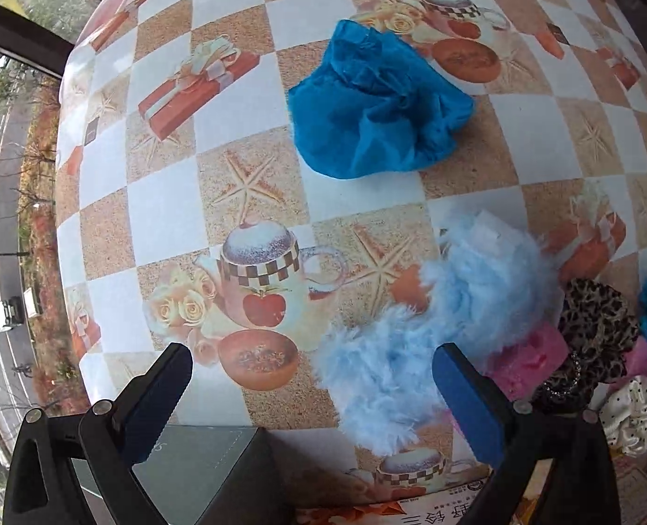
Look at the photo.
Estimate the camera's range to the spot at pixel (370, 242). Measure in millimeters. 151
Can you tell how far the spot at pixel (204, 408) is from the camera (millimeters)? 167
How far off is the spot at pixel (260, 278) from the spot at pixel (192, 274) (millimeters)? 46
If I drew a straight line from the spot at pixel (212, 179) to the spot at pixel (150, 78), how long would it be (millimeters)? 124
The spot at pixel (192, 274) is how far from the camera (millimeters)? 165
